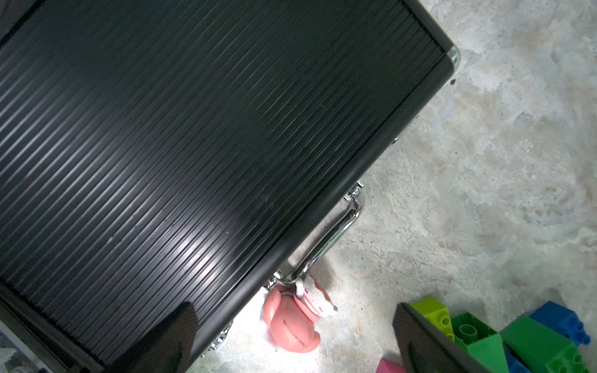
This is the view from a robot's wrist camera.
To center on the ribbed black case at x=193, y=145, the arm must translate left.
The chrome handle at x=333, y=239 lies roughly 10 cm from the fingertips.
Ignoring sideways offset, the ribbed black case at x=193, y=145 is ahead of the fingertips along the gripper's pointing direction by 6 cm.
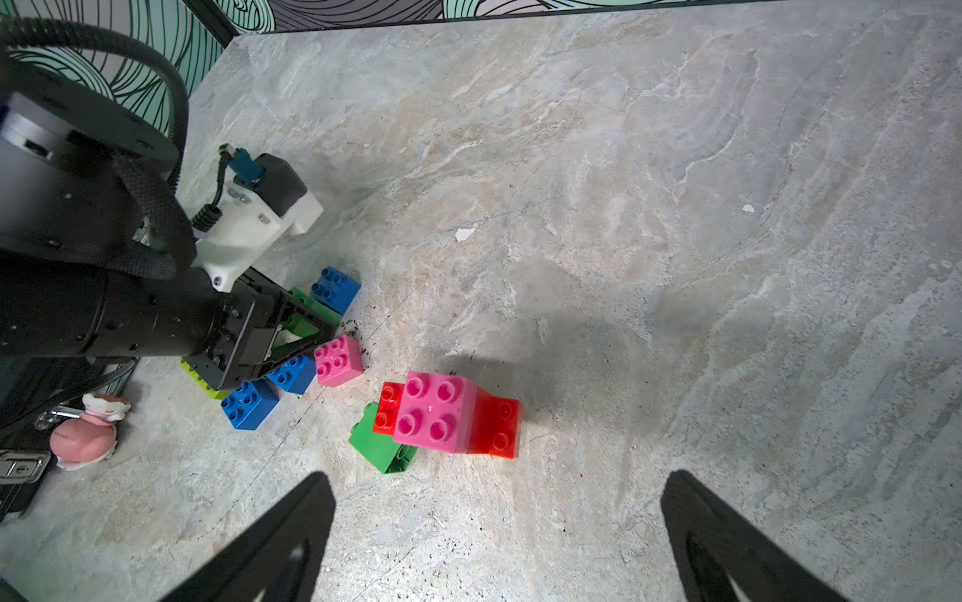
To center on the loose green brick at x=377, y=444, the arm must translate left.
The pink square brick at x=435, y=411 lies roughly 7 cm from the fingertips.
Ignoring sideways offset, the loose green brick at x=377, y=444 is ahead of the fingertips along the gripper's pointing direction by 11 cm.
